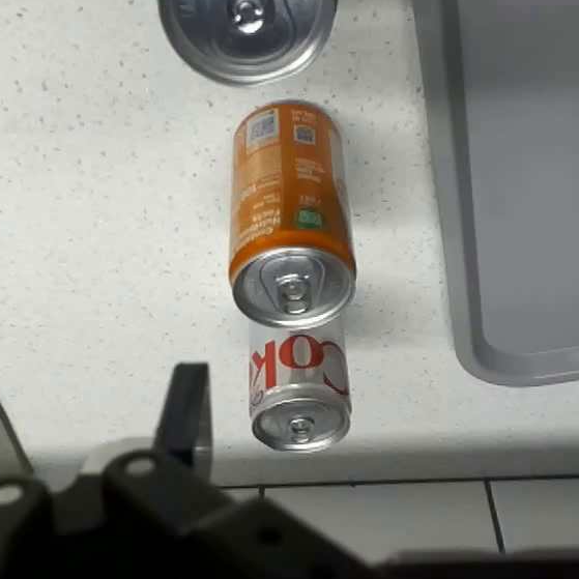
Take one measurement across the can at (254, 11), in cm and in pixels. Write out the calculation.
Physical size ≈ 5.4 cm
Edge pixels: (160, 11), (335, 11)
Size in pixels = 335 - 160 = 175 px
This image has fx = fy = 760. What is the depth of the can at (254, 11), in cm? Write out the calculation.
Distance from the camera = focal length * physical size / size in pixels = 760 * 5.4 / 175 = 23.5 cm
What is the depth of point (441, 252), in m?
0.462
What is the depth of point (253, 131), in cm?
36.7
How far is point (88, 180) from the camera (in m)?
0.414
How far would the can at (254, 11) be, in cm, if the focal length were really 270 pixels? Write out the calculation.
Distance from the camera = focal length * physical size / size in pixels = 270 * 5.4 / 175 = 8.3 cm
